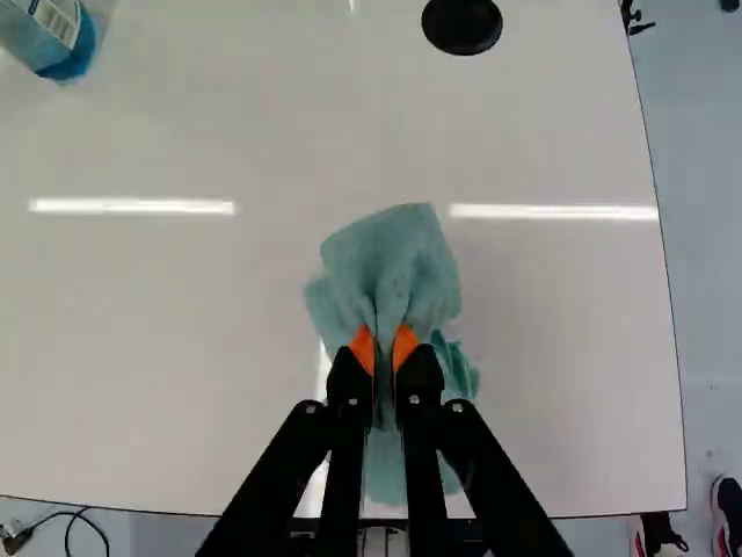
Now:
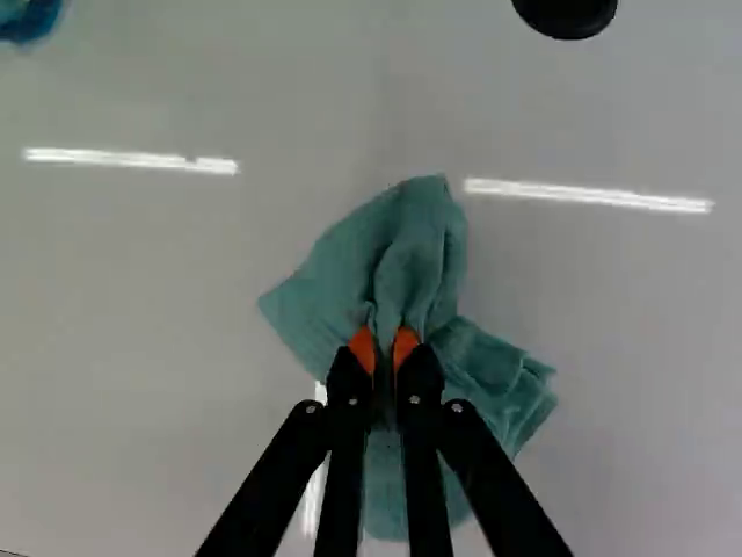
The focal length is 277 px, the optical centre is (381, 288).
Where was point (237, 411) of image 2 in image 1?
[225, 339]
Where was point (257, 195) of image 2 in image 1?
[242, 175]
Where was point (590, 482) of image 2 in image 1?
[520, 384]
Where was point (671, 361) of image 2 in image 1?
[574, 280]
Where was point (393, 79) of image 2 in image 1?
[340, 90]
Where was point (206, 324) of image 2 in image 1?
[202, 271]
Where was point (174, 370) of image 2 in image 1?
[175, 308]
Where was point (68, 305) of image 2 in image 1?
[94, 261]
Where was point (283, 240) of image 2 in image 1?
[261, 206]
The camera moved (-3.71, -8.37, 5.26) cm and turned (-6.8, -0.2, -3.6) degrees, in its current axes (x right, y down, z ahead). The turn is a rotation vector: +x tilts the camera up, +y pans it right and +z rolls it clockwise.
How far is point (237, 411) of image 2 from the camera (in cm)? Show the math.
In image 1: (225, 339)
Lens distortion: small
Corrected for the turn = (225, 339) rotated by (6.8, 0.2, 3.6) degrees = (226, 296)
Shift in y = 296 - 411 = -115 px
Pixels from centre = 296 - 288 = 8 px
Depth = (focal length × move down - pixels from centre × move ahead) / shift = (277 × (-8.37) - 8 × 5.26) / (-115) = (-2318.49 - 42.08) / (-115) = -2360.57 / (-115) = 20.5 cm
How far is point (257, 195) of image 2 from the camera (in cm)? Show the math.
In image 1: (242, 175)
Lens distortion: small
Corrected for the turn = (242, 175) rotated by (6.8, 0.2, 3.6) degrees = (244, 126)
Shift in y = 126 - 195 = -69 px
Pixels from centre = 126 - 288 = -162 px
Depth = (focal length × move down - pixels from centre × move ahead) / shift = (277 × (-8.37) - (-162) × 5.26) / (-69) = (-2318.49 - (-852.12)) / (-69) = -1466.37 / (-69) = 21.3 cm
